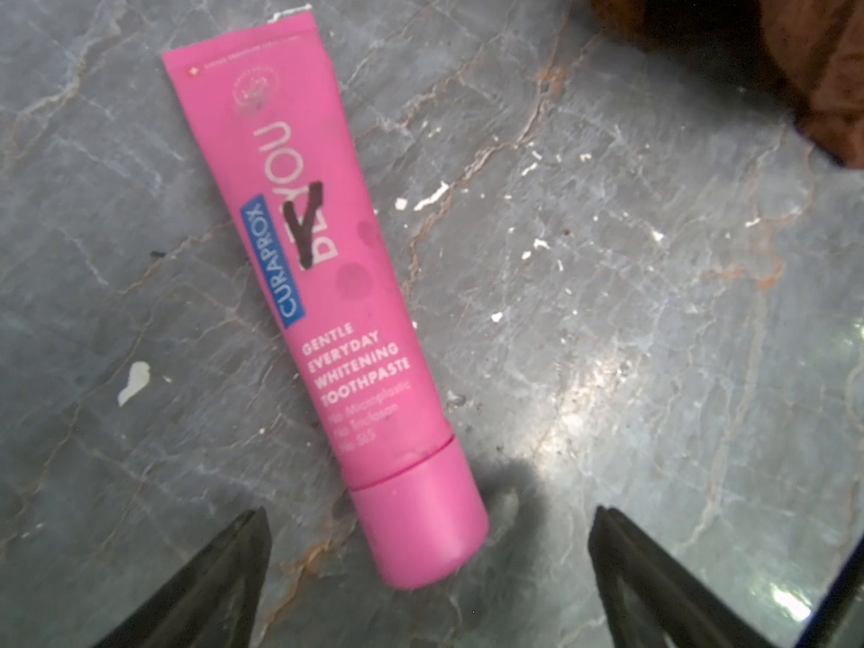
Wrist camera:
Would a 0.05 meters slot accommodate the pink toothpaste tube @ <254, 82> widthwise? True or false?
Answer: True
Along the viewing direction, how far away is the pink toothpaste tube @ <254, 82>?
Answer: About 10.1 centimeters
